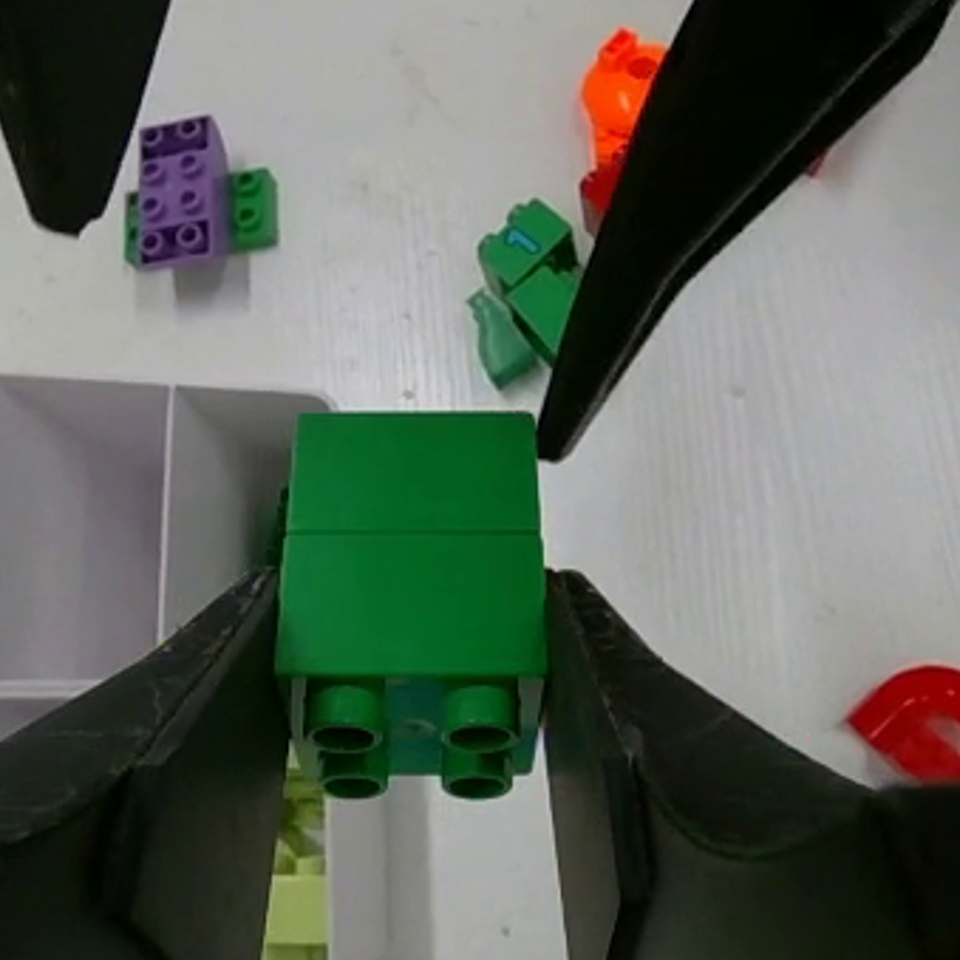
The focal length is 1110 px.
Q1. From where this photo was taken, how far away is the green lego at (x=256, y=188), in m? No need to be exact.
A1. 0.45 metres, roughly.

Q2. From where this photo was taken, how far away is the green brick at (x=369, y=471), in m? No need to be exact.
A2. 0.14 metres, roughly.

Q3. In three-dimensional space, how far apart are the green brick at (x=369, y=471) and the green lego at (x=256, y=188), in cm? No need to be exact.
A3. Estimated: 34 centimetres.

